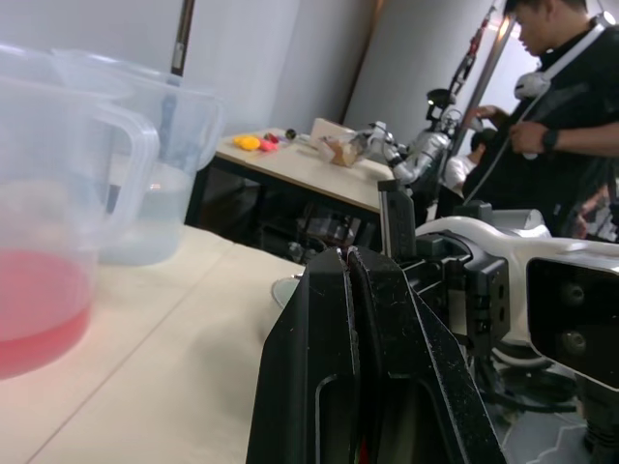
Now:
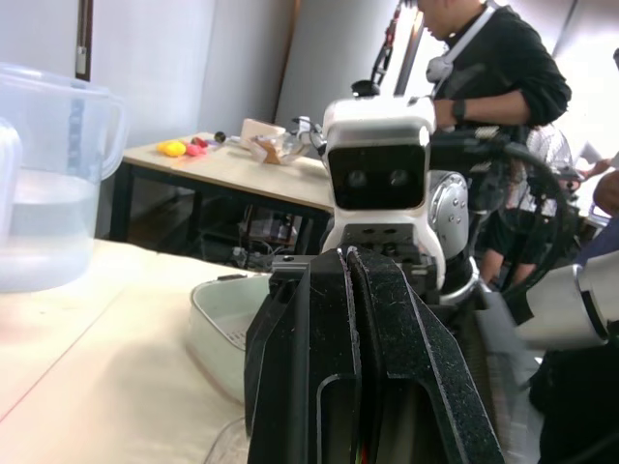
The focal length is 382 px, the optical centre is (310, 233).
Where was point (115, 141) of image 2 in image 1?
[211, 136]
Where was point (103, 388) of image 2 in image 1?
[190, 361]
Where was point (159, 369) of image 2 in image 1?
[236, 351]
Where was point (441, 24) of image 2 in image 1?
[539, 39]
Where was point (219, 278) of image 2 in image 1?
[295, 275]
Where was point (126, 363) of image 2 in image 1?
[208, 342]
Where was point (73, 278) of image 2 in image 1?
[163, 258]
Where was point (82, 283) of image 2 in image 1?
[170, 263]
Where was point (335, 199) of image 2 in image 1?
moved
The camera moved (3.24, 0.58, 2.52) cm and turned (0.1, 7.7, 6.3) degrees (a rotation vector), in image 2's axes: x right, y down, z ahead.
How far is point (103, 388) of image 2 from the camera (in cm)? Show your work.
Same point in image 1: (190, 361)
Lens distortion: small
Corrected for the turn = (190, 361) rotated by (-0.1, -7.7, -6.3) degrees = (147, 384)
Shift in x = 147 − 103 = 44 px
Pixels from centre = 147 − 310 = -163 px
Depth = (focal length × move right − pixels from centre × move ahead) ÷ shift = (382 × 3.24 − (-163) × 2.52) ÷ 44 = (1237.68 − (-410.76)) ÷ 44 = 1648.44 ÷ 44 = 37.5 cm
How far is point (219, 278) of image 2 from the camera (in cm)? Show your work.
Same point in image 1: (295, 275)
Lens distortion: small
Corrected for the turn = (295, 275) rotated by (-0.1, -7.7, -6.3) degrees = (248, 281)
Shift in x = 248 − 219 = 29 px
Pixels from centre = 248 − 310 = -62 px
Depth = (focal length × move right − pixels from centre × move ahead) ÷ shift = (382 × 3.24 − (-62) × 2.52) ÷ 29 = (1237.68 − (-156.24)) ÷ 29 = 1393.92 ÷ 29 = 48.1 cm
